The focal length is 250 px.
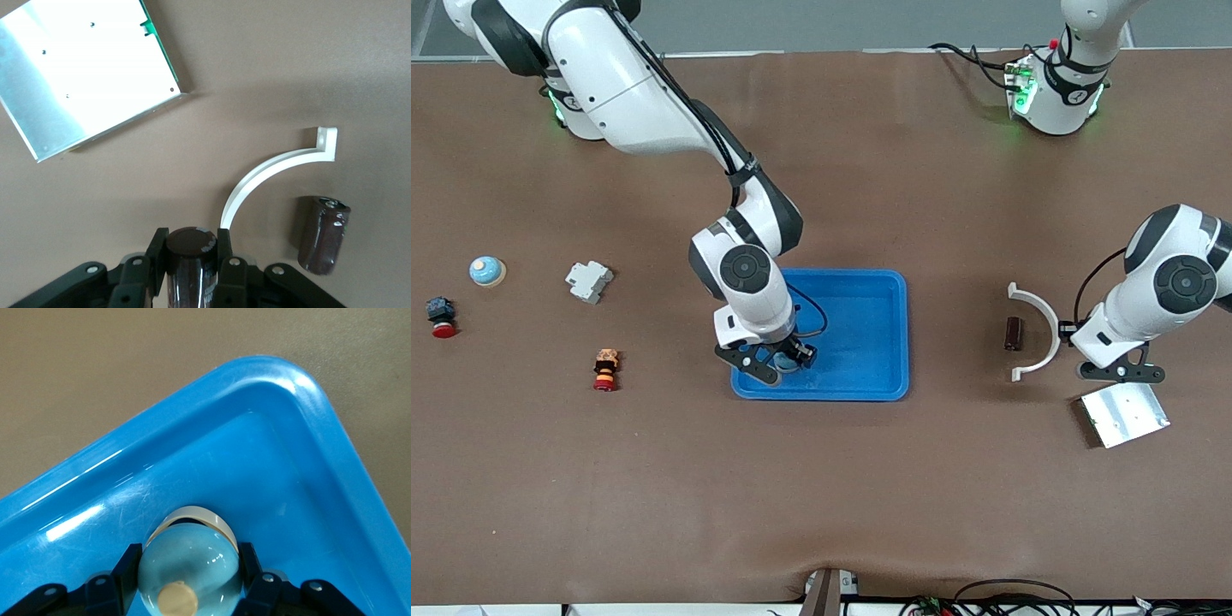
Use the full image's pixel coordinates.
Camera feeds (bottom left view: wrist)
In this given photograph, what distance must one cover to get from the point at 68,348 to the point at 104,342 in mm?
25

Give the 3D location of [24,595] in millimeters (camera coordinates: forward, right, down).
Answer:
(178, -132, 95)

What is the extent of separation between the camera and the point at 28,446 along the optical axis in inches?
6.71

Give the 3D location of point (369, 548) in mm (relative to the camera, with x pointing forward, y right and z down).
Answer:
(123, 81, 43)

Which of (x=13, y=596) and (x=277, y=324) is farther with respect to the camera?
(x=13, y=596)

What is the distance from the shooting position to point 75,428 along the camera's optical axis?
165 mm

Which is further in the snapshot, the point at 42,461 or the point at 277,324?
the point at 42,461

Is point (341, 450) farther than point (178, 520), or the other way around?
point (178, 520)

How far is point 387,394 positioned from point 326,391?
34mm

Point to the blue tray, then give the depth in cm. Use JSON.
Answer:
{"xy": [257, 411], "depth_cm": 14.5}

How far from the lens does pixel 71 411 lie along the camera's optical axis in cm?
16.5

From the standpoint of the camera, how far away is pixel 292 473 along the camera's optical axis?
0.15 m

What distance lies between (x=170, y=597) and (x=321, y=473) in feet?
0.32

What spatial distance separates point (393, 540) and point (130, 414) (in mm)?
161

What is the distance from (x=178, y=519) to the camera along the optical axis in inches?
5.91

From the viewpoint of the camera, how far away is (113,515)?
0.17 m

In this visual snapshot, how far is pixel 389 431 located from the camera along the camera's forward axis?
0.14 metres

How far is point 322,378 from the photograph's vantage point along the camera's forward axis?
0.15 m
